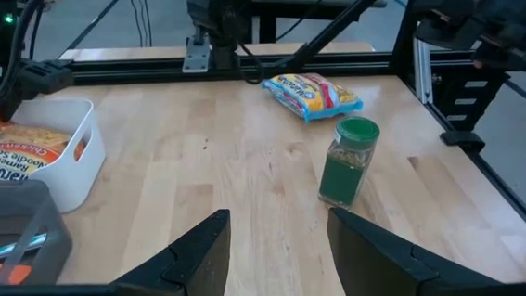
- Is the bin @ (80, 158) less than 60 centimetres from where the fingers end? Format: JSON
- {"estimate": true}
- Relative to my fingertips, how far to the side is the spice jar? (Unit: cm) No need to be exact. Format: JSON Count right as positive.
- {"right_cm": 9}
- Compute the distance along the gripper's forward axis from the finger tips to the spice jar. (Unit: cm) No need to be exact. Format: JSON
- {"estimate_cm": 21}
